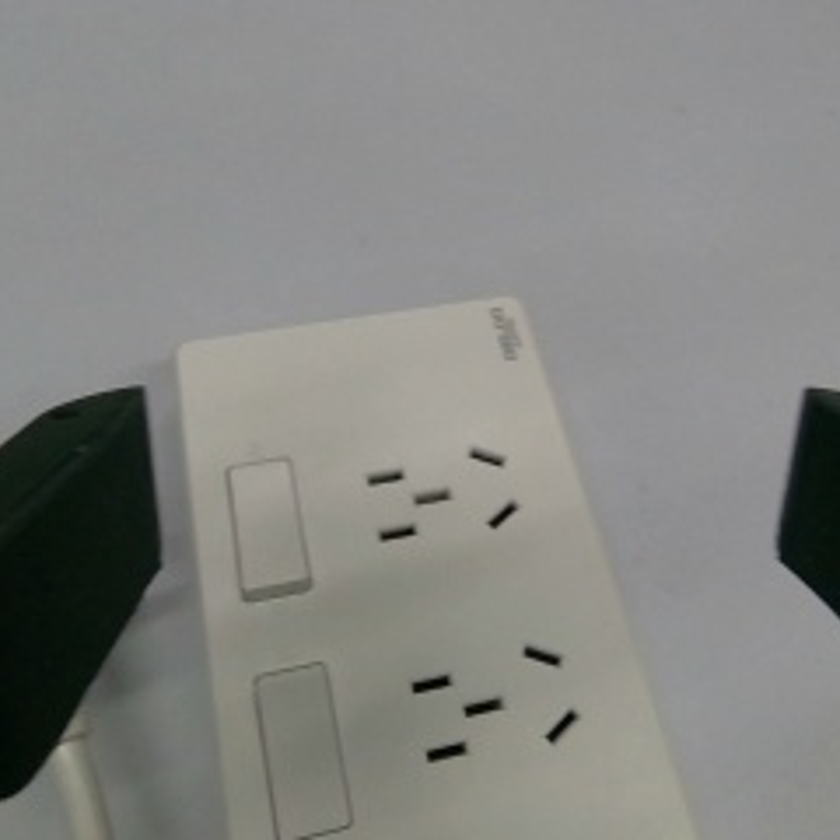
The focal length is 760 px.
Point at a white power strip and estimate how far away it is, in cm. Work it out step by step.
Position in the image: (432, 701)
Opposite edges: (203, 615), (606, 567)
Span in pixels = sqrt((606 - 203)^2 + (615 - 567)^2) = 406 px
True span: about 8.3 cm
Distance = focal length * true span / span in pixels = 760 * 8.3 / 406 = 15.5 cm
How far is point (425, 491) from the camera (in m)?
0.17
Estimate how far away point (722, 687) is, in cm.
17.6
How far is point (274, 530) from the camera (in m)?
0.16
